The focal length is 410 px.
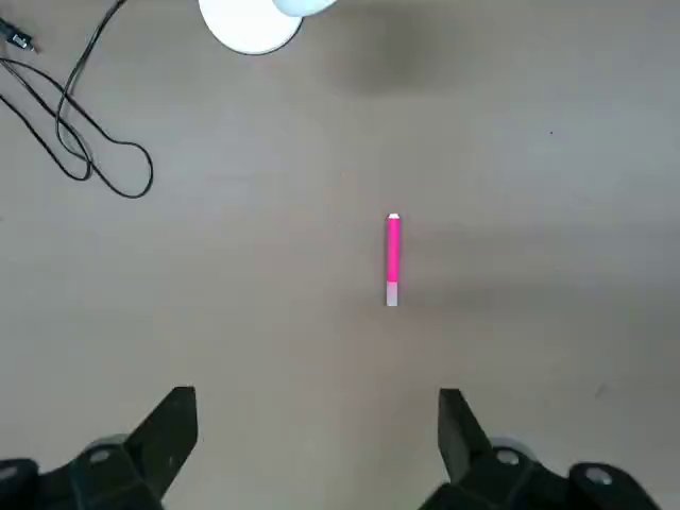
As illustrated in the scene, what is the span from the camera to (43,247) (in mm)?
595

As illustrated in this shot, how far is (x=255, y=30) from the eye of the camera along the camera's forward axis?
1.772 feet

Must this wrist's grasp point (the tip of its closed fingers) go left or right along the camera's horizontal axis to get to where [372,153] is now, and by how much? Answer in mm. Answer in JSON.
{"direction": "right", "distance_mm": 51}

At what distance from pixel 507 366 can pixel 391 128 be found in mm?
392

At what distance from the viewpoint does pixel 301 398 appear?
630 millimetres

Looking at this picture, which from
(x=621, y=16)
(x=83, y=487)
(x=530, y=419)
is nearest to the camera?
(x=83, y=487)

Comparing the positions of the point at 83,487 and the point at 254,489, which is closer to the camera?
the point at 83,487

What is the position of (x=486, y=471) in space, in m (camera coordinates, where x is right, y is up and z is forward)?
(0.032, -0.047, 0.091)

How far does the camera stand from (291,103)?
0.564 m

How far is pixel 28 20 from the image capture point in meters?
0.548

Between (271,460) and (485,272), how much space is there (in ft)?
1.440

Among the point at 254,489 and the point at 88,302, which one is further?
the point at 254,489

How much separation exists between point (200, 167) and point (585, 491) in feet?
1.904

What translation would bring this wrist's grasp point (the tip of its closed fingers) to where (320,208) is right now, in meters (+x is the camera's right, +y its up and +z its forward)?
(-0.022, 0.125, 0.430)

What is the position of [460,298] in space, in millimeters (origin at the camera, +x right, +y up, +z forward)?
(174, -54, 605)

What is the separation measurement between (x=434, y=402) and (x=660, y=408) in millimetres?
353

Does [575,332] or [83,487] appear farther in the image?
[575,332]

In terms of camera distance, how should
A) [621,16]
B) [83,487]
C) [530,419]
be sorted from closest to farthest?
[83,487]
[621,16]
[530,419]

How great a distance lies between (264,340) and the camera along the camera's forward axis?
61.6 centimetres

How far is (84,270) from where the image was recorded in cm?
60.0

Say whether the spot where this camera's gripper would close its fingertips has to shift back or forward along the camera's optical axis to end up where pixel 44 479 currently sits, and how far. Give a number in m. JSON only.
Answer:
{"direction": "back", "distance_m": 0.059}

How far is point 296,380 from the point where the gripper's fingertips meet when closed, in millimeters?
491

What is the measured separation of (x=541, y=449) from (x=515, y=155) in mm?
456

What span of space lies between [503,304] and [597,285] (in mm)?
142

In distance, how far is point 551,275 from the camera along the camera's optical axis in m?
0.601

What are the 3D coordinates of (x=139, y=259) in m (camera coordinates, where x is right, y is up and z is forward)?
(-0.294, 0.002, 0.597)

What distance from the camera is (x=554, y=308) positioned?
60.9cm
